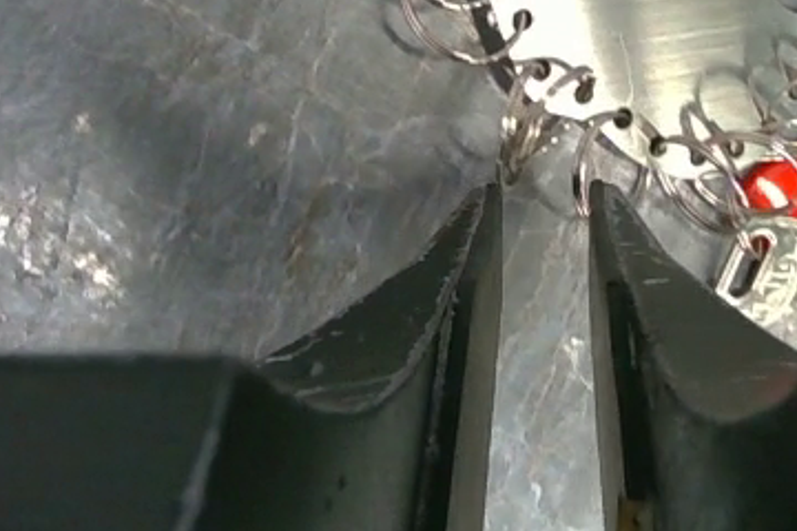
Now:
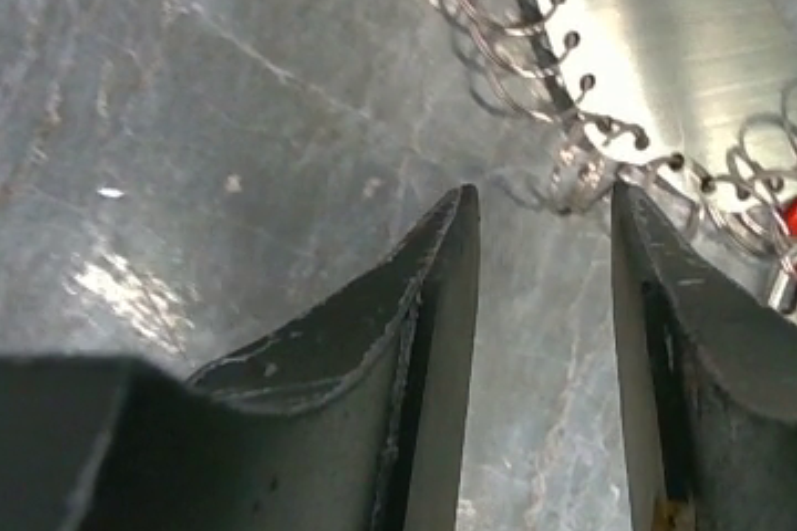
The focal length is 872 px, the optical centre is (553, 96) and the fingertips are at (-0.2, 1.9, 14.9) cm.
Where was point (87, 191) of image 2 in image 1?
out of view
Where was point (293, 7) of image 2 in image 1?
out of view
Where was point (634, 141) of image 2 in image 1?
[575, 92]
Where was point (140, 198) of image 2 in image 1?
out of view
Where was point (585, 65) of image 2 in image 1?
out of view
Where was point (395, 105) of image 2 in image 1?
[289, 36]
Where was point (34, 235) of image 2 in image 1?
out of view
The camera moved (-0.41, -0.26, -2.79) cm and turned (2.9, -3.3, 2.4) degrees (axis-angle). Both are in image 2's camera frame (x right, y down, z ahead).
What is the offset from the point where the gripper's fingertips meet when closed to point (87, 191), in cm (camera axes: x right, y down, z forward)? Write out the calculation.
Same point in image 1: out of view, so can't triangulate
Depth: about 15.7 cm
Right of the camera = (x - centre x) * depth / focal length = (87 - 553) * 15.7 / 872 = -8.4 cm
Down from the camera = (y - centre y) * depth / focal length = (191 - 96) * 15.7 / 872 = 1.7 cm
Offset = (right, down, depth) - fingertips = (-8.4, 1.7, 15.7) - (-0.2, 1.9, 14.9) = (-8.2, -0.2, 0.8) cm
Between the fingers? no
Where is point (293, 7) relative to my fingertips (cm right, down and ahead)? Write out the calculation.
Same point in image 1: out of view, so can't triangulate
Depth: about 16.8 cm
Right of the camera = (x - centre x) * depth / focal length = (293 - 553) * 16.8 / 872 = -5.0 cm
Down from the camera = (y - centre y) * depth / focal length = (7 - 96) * 16.8 / 872 = -1.7 cm
Offset = (right, down, depth) - fingertips = (-5.0, -1.7, 16.8) - (-0.2, 1.9, 14.9) = (-4.8, -3.6, 1.9) cm
Between the fingers? no
